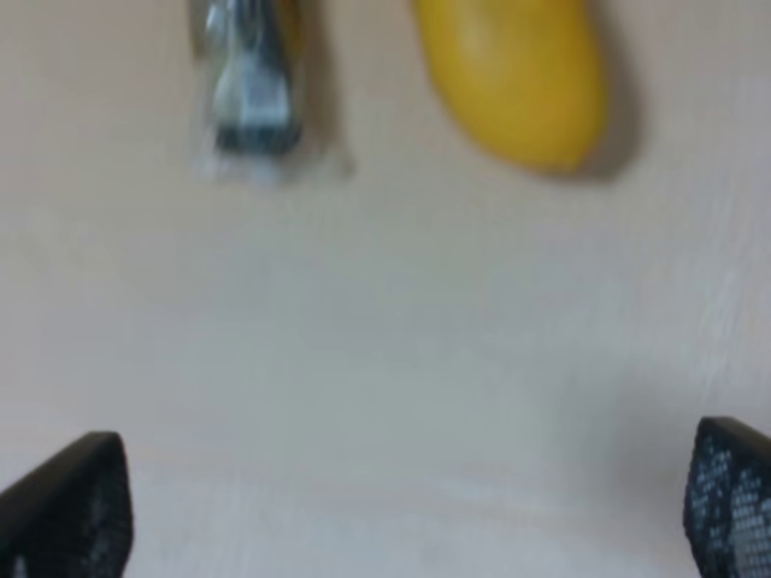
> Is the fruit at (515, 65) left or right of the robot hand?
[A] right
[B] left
A
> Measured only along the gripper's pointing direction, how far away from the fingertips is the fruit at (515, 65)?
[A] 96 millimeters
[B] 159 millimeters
B
